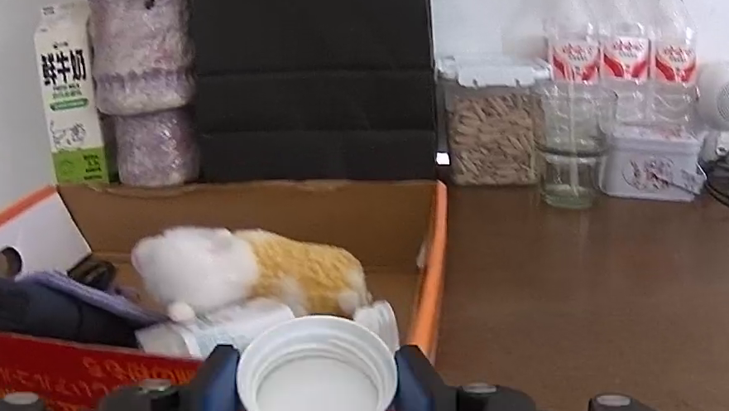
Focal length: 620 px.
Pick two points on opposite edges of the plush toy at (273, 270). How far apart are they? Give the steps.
Real span: about 12.7 cm
Opposite edges: (140, 275), (361, 268)
Span in pixels = sqrt((361 - 140)^2 + (275 - 268)^2) = 221 px
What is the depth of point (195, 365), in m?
0.244
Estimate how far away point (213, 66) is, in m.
0.645
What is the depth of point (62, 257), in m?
0.485
